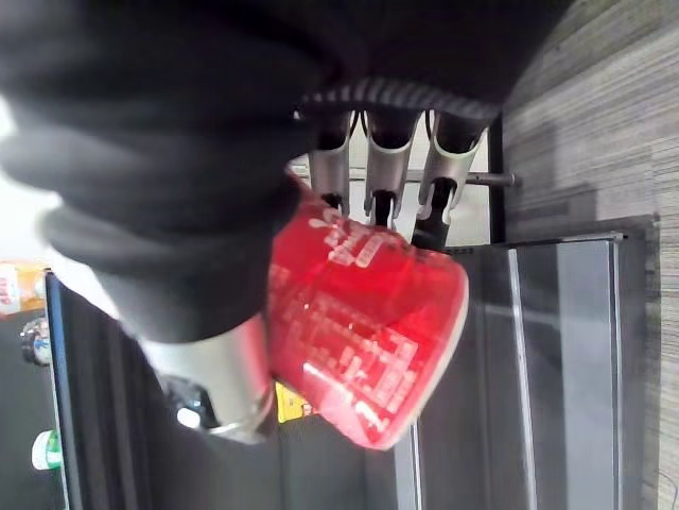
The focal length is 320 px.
**Give me the direct distance from the spot at pixel <256, 296> to the tub @ <370, 320>. (in millimeters) Tell me briefly.**
Roughly 34mm in a straight line.

**Estimate how far from the lens the tub @ <370, 320> is. (in millimeters) Tell me briefly.**
Close to 88mm.

**Is distance camera to the spot at pixel <256, 296> smaller than 100mm? Answer yes or no.**
Yes

